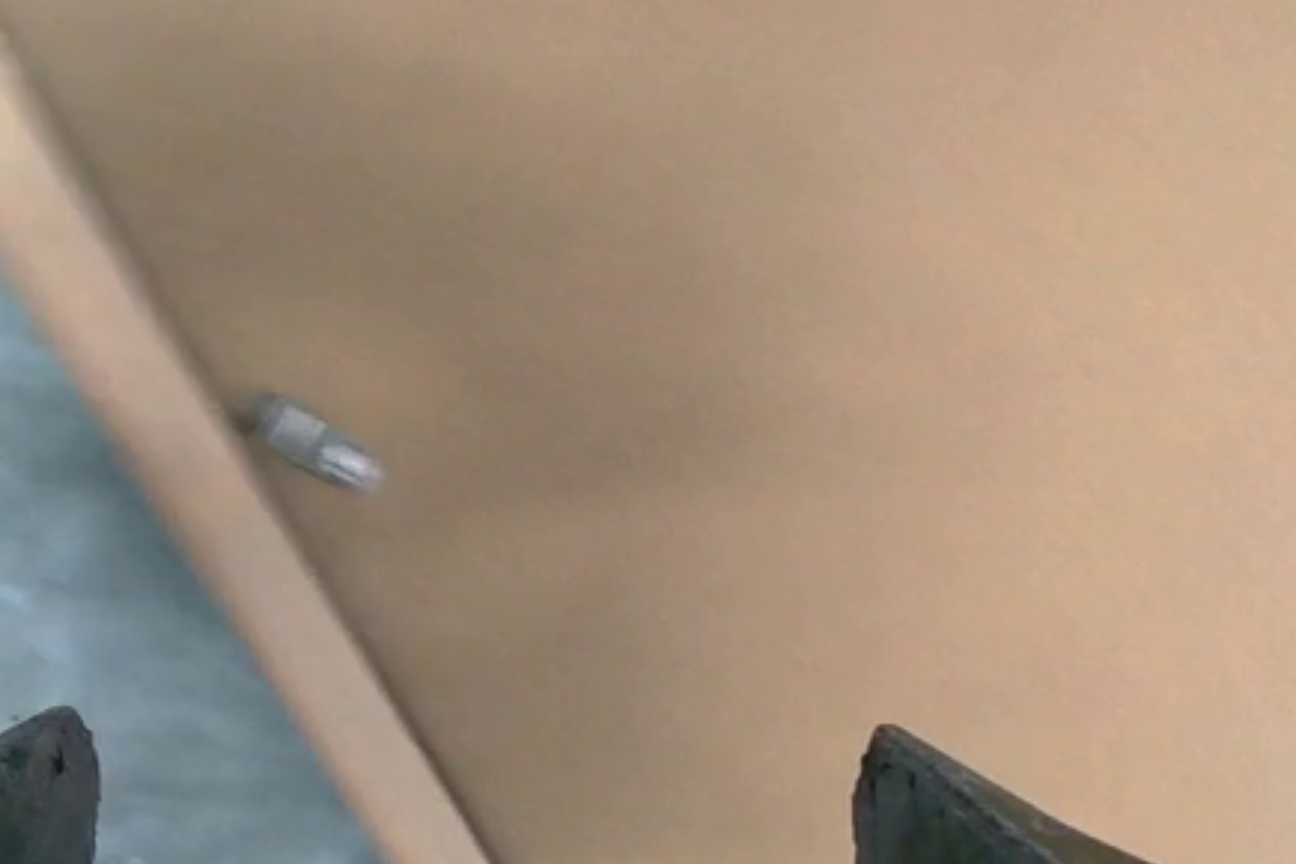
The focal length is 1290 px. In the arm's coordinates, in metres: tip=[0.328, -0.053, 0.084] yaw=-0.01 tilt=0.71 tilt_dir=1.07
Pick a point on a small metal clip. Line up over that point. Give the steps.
Small metal clip: at (305, 442)
Going straight down, the gripper lands at: (334, 588)
Error right in the picture ≈ -0.004 m
Error up in the picture ≈ 0.024 m
Picture right, in the arm's axes = (cos(yaw), sin(yaw)) = (cos(-0.01), sin(-0.01)) = (1.000, -0.010)
Picture up, in the arm's axes = (-sin(yaw), cos(yaw)) = (0.010, 1.000)
Move = error right × picture right + error up × picture up = -0.004 × (1.000, -0.010) + 0.024 × (0.010, 1.000) = (-0.004, 0.024) m
Goal = tip + move = (0.328, -0.053) + (-0.004, 0.024) = (0.324, -0.029) m
Distance to move = √((-0.004)² + 0.024²) = 0.024 m
Lined up to begin with (within 0.02 m)? 0.024 ≥ 0.02, so no
